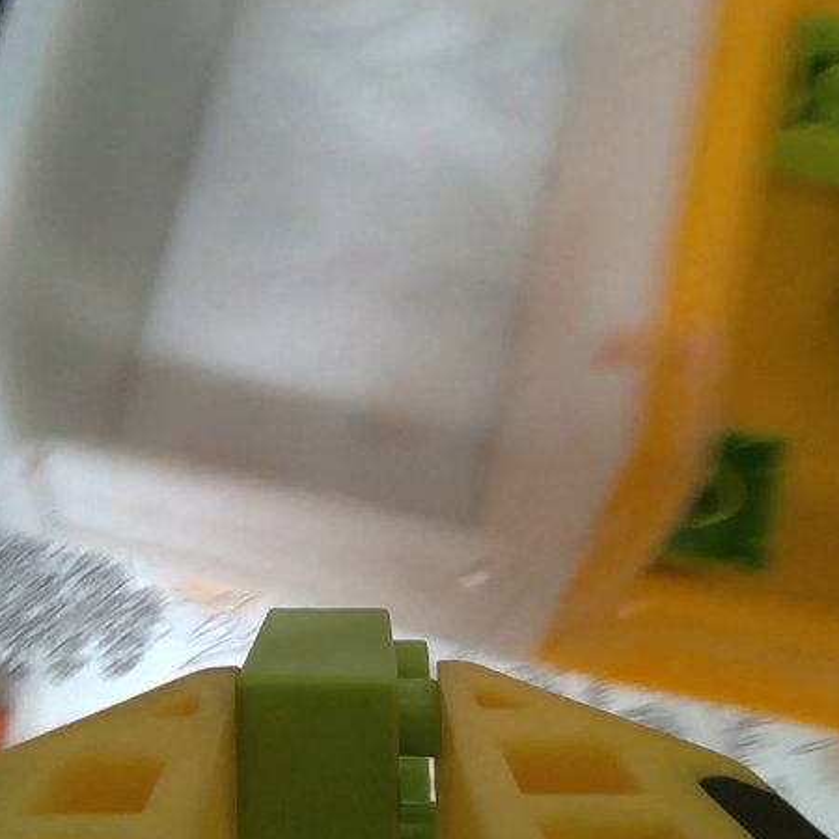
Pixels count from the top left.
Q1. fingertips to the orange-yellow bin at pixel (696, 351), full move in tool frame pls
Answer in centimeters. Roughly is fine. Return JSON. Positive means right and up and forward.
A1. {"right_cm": 5, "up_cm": 4, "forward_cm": 3}

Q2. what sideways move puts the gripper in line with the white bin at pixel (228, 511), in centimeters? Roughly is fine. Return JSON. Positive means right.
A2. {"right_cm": -2}

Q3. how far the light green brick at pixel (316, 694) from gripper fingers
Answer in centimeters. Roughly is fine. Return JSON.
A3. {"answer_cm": 1}

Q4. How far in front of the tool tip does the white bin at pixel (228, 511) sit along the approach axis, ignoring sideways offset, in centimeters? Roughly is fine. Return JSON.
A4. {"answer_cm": 6}

